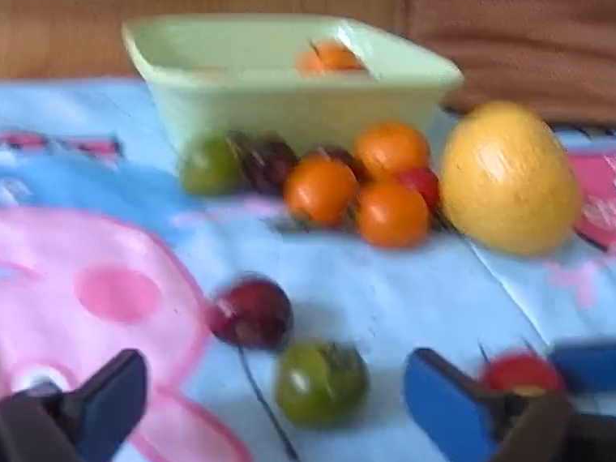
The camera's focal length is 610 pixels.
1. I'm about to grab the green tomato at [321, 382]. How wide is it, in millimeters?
26 millimeters
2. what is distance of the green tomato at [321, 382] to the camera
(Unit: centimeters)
16.1 centimeters
